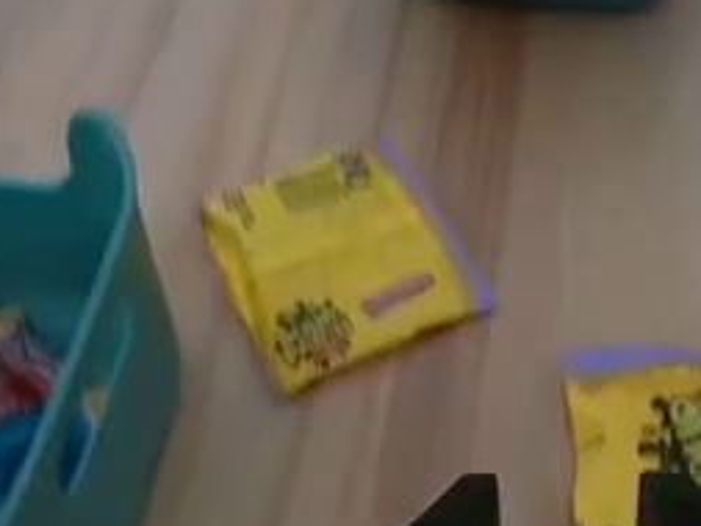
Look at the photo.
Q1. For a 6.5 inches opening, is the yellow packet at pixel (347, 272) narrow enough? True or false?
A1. True

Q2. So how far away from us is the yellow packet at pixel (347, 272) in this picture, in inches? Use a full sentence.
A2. The z-distance from the camera to the yellow packet at pixel (347, 272) is 11.0 inches.

